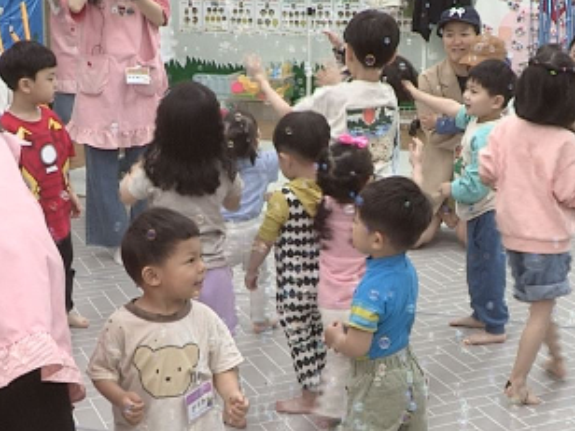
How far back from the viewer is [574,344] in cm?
460

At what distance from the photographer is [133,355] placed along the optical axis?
280 centimetres

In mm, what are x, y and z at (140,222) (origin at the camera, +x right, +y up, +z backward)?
(-321, -16, -2842)

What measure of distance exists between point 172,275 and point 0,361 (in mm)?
468

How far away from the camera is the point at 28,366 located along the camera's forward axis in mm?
2451

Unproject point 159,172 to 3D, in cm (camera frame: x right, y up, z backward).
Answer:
(-37, 13, -372)

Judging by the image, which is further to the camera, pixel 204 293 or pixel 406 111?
pixel 406 111

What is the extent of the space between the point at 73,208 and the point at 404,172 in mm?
3000

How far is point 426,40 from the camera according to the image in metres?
8.93

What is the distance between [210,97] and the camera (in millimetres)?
3687

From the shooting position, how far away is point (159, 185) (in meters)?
3.74

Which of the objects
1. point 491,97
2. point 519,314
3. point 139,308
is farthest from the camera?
point 519,314

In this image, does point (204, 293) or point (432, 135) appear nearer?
point (204, 293)

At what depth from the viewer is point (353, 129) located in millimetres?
4358

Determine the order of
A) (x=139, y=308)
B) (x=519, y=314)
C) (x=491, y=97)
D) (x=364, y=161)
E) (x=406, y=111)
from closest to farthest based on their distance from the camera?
(x=139, y=308), (x=364, y=161), (x=491, y=97), (x=519, y=314), (x=406, y=111)

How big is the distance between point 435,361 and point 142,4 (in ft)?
6.28

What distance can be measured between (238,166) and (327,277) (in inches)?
19.2

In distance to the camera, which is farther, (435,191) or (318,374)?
(435,191)

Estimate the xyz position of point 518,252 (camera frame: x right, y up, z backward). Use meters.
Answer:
(0.72, -0.12, -3.94)

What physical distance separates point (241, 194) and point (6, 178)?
161cm

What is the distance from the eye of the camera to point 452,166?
5.65m

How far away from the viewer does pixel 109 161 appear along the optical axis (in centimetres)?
557

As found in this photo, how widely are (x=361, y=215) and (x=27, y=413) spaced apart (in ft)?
3.00
